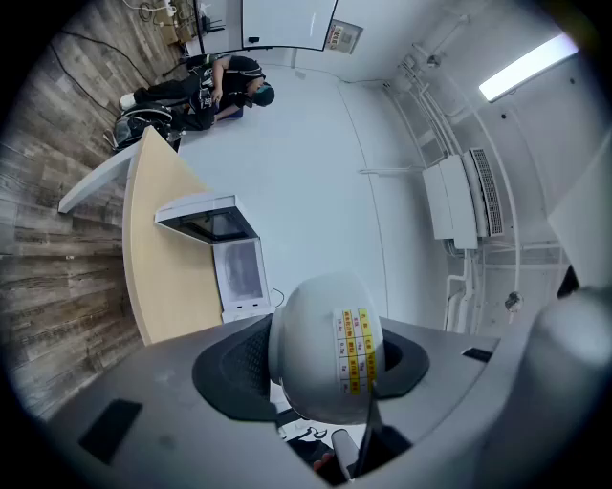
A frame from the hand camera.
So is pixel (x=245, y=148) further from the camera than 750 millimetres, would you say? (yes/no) Yes
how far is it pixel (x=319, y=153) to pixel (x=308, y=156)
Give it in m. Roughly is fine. About 0.13 metres
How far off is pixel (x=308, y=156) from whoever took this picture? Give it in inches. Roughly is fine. About 50 inches
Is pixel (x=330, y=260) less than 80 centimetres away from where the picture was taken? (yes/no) No
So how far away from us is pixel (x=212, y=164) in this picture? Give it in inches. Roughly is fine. About 43 inches
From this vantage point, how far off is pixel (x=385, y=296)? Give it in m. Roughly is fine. About 1.39 metres
